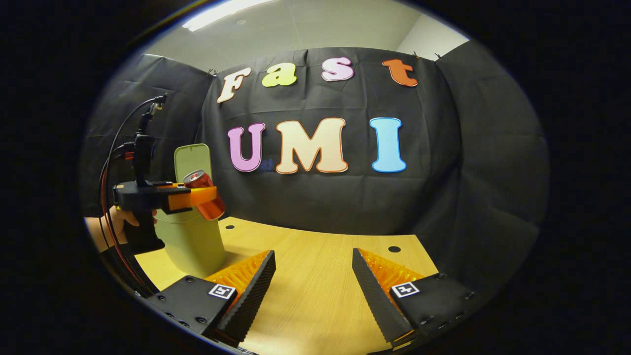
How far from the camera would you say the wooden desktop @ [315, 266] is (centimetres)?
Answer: Around 53.9 centimetres
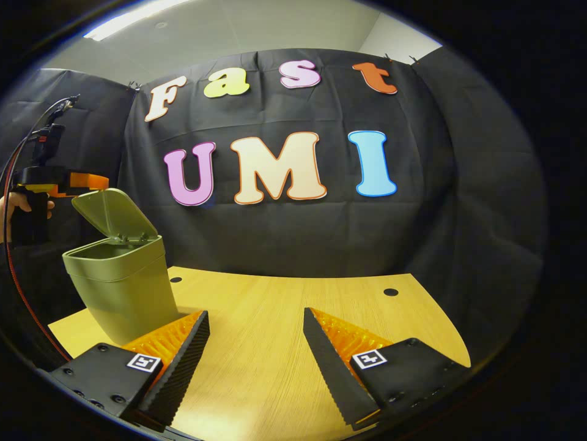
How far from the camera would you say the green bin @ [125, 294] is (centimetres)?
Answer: Around 24.7 centimetres
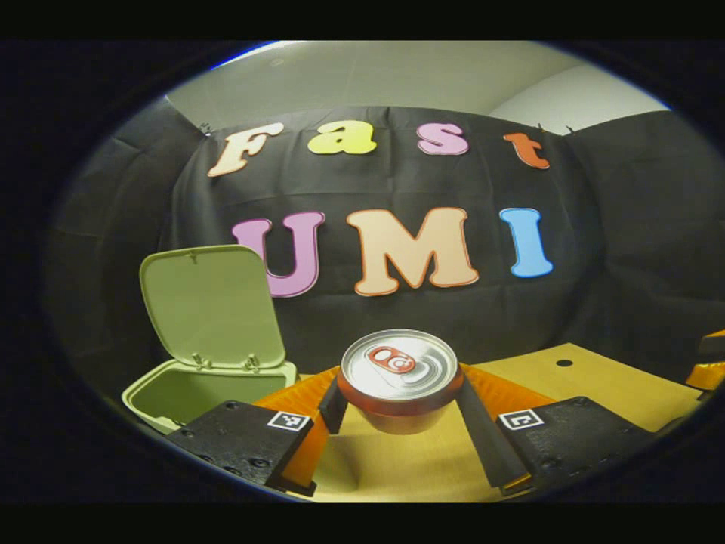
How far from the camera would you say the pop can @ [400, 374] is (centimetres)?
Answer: Around 11.2 centimetres
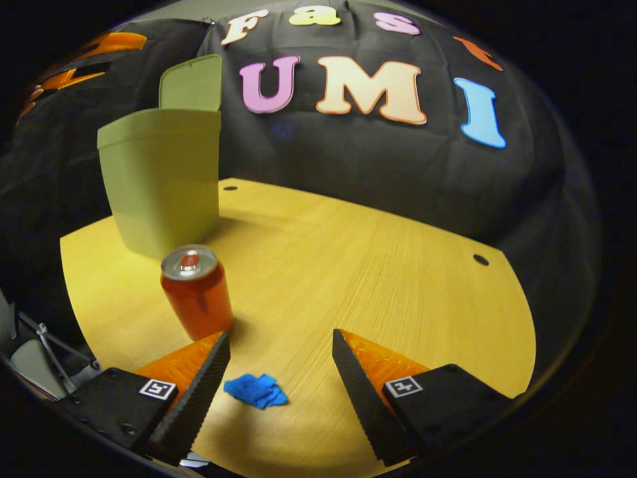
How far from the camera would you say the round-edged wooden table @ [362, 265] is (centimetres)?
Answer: Around 40.1 centimetres
